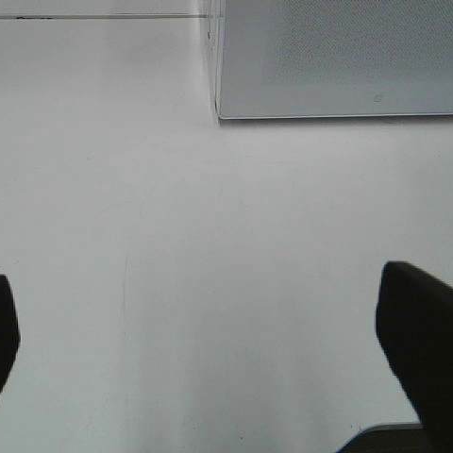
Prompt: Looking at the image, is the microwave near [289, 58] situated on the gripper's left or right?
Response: The microwave near [289, 58]? right.

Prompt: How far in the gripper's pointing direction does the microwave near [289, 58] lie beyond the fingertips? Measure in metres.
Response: About 0.390 m along the axis.

